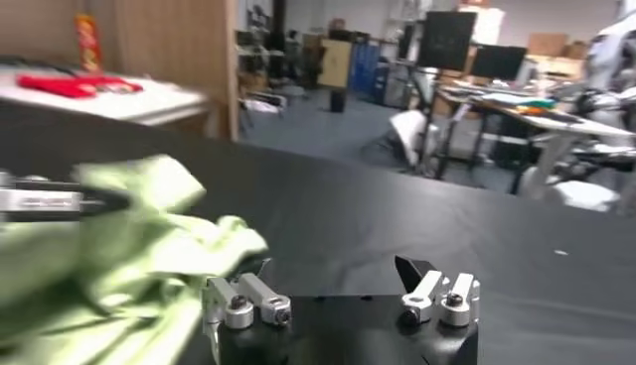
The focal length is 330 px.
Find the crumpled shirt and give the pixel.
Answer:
(130, 258)

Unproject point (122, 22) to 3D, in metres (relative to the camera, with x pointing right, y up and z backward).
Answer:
(-0.851, 0.717, -1.397)

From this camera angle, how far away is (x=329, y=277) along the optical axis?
0.311 metres

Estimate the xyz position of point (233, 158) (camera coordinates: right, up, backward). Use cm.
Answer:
(-15.2, 5.3, -57.2)

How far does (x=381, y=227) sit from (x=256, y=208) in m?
0.158

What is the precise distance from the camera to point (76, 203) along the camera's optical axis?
0.168 metres

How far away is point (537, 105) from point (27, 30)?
2.310 m

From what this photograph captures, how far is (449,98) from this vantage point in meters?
2.073

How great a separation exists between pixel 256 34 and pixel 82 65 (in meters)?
3.110

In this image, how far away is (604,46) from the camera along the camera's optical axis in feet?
6.776

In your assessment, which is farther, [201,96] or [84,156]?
[201,96]

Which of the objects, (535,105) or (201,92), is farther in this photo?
(535,105)

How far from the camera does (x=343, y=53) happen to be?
7.130 metres

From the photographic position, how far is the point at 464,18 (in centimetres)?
184.1

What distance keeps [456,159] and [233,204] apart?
341.6cm

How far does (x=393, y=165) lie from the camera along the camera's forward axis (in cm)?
313.7

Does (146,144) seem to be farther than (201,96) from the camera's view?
No

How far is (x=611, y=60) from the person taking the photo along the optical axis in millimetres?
2046
